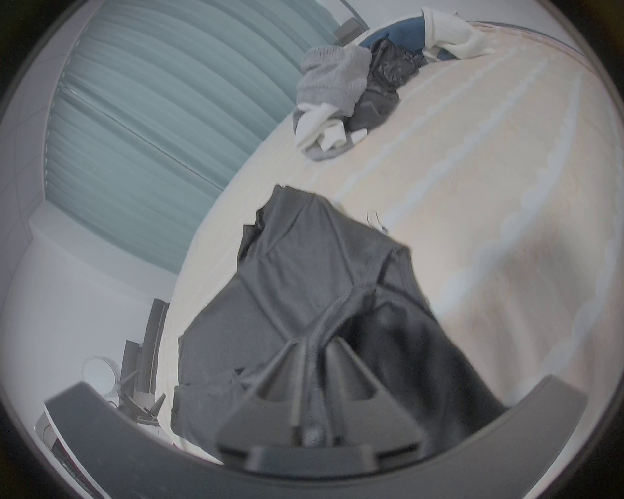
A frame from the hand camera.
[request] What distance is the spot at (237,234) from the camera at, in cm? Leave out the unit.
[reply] 39.3
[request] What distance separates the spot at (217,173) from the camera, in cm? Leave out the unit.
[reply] 133.6
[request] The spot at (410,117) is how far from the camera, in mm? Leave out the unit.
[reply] 168
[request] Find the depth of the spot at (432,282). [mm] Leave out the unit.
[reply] 95
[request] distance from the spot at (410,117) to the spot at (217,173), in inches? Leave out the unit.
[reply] 63.7
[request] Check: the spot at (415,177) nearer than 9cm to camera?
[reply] nope
